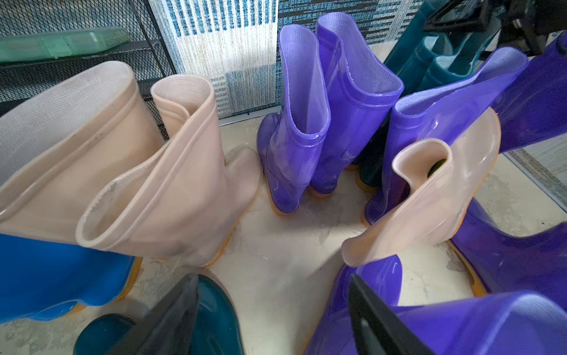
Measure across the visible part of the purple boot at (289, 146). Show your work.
Real span ≈ 28.5 cm
Endpoints: (275, 211), (314, 33)
Span in the image = √((314 - 275)² + (211 - 33)²) = 182 px
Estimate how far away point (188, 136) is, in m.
0.162
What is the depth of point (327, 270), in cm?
36.0
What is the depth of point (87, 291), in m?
0.255
